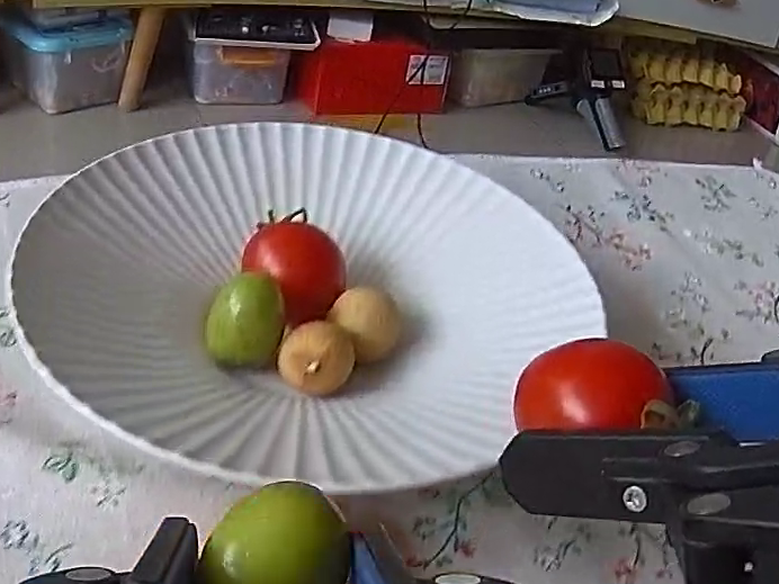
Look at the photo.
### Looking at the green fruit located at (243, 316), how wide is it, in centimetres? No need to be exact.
I'd estimate 3 centimetres.

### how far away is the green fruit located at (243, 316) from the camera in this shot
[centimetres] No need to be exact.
Its depth is about 28 centimetres.

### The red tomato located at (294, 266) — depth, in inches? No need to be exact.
I'd say 12 inches.

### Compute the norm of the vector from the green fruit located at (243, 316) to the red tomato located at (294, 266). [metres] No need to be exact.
~0.03 metres

